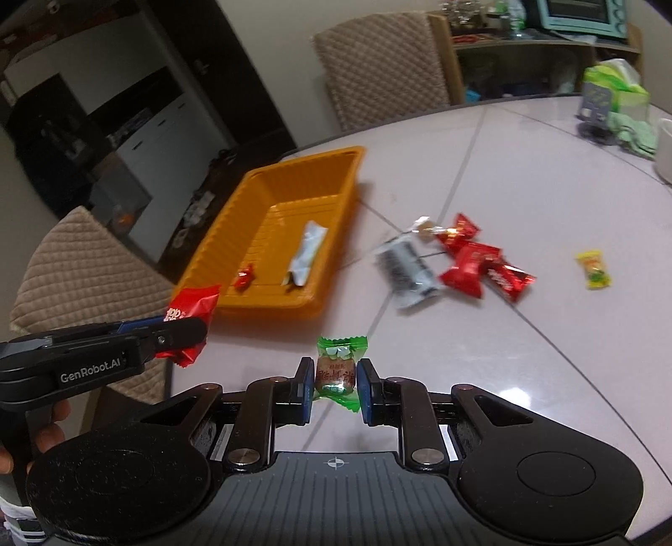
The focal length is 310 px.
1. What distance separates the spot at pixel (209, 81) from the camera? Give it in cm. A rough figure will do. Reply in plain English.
The spot at pixel (209, 81) has a depth from the camera of 240 cm.
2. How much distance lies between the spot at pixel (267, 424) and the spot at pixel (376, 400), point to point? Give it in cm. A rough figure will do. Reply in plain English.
The segment joining the spot at pixel (267, 424) and the spot at pixel (376, 400) has a length of 4 cm.
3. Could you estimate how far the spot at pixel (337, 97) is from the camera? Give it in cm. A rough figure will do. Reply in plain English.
The depth of the spot at pixel (337, 97) is 104 cm.
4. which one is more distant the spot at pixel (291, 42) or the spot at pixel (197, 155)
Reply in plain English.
Measured from the camera, the farther of the spot at pixel (291, 42) and the spot at pixel (197, 155) is the spot at pixel (197, 155).
